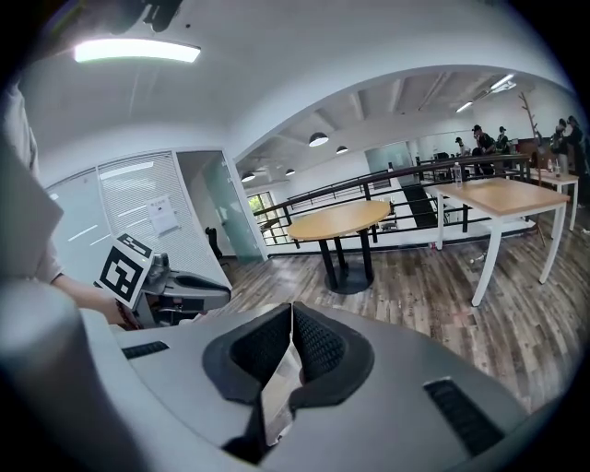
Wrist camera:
Prompt: How far off is pixel (293, 147) from whoever took this picture? Tell me briefly.
Response: Maybe 5.79 m.

Prompt: Going by depth from the camera, is pixel (287, 213) the nearer one relative to pixel (375, 231)?
Response: No.

Prompt: Guess how far pixel (351, 284) is from the lens. Tell me briefly.
Response: Depth: 1.36 m.

Prompt: Checking: how far is pixel (293, 147) from pixel (377, 152)? Tell me briefly.
Response: They're about 4.17 m apart.

Prompt: Taking depth into account, what's the distance between pixel (381, 208) and pixel (375, 231)? Tell me briefly.
Response: Estimated: 0.84 m.

Prompt: From this vantage point, how far off is pixel (377, 152)? Tell me briefly.
Response: That's 5.74 m.

Prompt: Give me the range from the camera to pixel (381, 208). Tell me briefly.
Response: About 1.02 m from the camera.

Prompt: Please determine how far apart pixel (202, 131) and pixel (351, 284) are. Tell me briefly.
Response: It's about 3.29 m.

